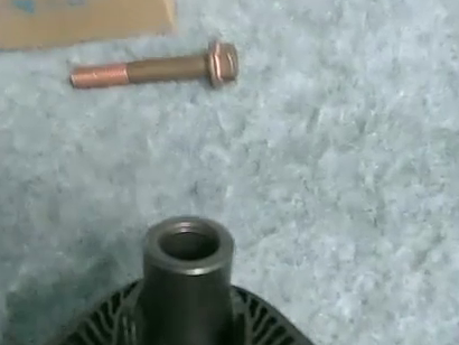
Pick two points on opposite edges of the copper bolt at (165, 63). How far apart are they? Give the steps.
True size ≈ 6.7 cm
Endpoints: (92, 65), (237, 63)
Apparent size = √((237 - 92)² + (65 - 63)²) = 145 px
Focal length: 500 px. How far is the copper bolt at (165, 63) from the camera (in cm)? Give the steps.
Distance from the camera = focal length · true size / apparent size = 500 · 6.7 / 145 = 23.1 cm
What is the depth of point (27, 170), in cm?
21.5
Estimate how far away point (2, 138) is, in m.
0.224
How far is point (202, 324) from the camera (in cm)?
11.2
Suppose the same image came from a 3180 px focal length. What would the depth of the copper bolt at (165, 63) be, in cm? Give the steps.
Distance from the camera = focal length · true size / apparent size = 3180 · 6.7 / 145 = 146.9 cm
